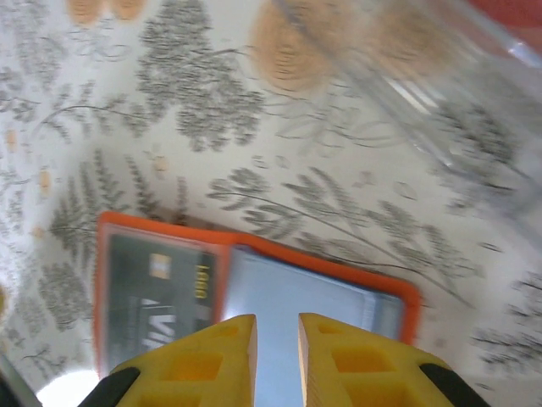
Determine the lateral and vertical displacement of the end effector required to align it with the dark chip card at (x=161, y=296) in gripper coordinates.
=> Move the gripper 2.0 inches left and 1.2 inches down.
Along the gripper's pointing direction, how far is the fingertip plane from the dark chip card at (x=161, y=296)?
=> Close to 1.9 inches.
